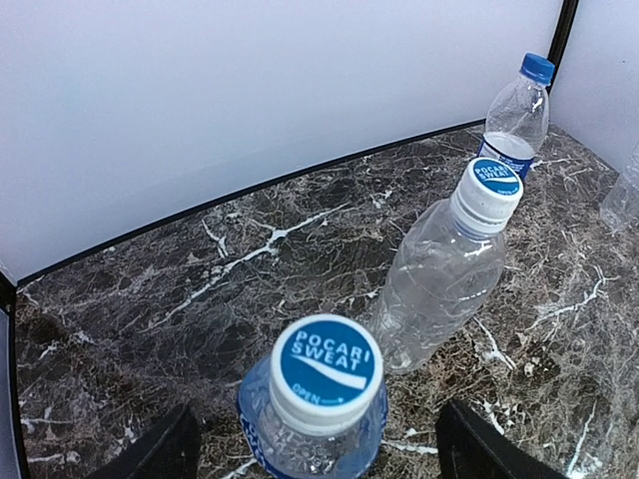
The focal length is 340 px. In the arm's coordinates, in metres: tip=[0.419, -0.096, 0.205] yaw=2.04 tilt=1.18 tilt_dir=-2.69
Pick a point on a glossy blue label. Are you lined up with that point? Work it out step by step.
Glossy blue label: at (326, 363)
Spot straight below the gripper: (319, 421)
Error right in the picture: about 0.001 m
Error up in the picture: about 0.009 m
Picture right, in the arm's axes = (cos(yaw), sin(yaw)) = (cos(2.04), sin(2.04)) = (-0.452, 0.892)
Picture up, in the arm's axes = (-sin(yaw), cos(yaw)) = (-0.892, -0.452)
Move = error right * picture right + error up * picture up = 0.001 * (-0.452, 0.892) + 0.009 * (-0.892, -0.452) = (-0.008, -0.003) m
New position = tip + move = (0.419, -0.096) + (-0.008, -0.003) = (0.411, -0.099) m
Length of the move = sqrt((-0.008)^2 + (-0.003)^2) = 0.009 m
Lined up (within 0.02 m)? 0.009 < 0.02, so yes
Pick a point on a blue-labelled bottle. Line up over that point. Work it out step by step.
Blue-labelled bottle: at (312, 401)
Spot straight below the gripper: (319, 421)
Error right in the picture: about -0.002 m
Error up in the picture: about 0.000 m
Picture right, in the arm's axes = (cos(yaw), sin(yaw)) = (cos(2.04), sin(2.04)) = (-0.452, 0.892)
Picture up, in the arm's axes = (-sin(yaw), cos(yaw)) = (-0.892, -0.452)
Move = error right * picture right + error up * picture up = -0.002 * (-0.452, 0.892) + 0.000 * (-0.892, -0.452) = (0.001, -0.002) m
New position = tip + move = (0.419, -0.096) + (0.001, -0.002) = (0.420, -0.098) m
Length of the move = sqrt(0.001^2 + (-0.002)^2) = 0.002 m
Already lined up (within 0.02 m)? 0.002 < 0.02, so yes
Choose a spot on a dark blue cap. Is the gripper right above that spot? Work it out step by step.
Dark blue cap: at (537, 69)
Spot straight below the gripper: (319, 421)
Error right in the picture: about 0.195 m
Error up in the picture: about 0.240 m
Picture right, in the arm's axes = (cos(yaw), sin(yaw)) = (cos(2.04), sin(2.04)) = (-0.452, 0.892)
Picture up, in the arm's axes = (-sin(yaw), cos(yaw)) = (-0.892, -0.452)
Move = error right * picture right + error up * picture up = 0.195 * (-0.452, 0.892) + 0.240 * (-0.892, -0.452) = (-0.302, 0.065) m
New position = tip + move = (0.419, -0.096) + (-0.302, 0.065) = (0.117, -0.031) m
Length of the move = sqrt((-0.302)^2 + 0.065^2) = 0.309 m
Lined up (within 0.02 m)? 0.309 >= 0.02, so no
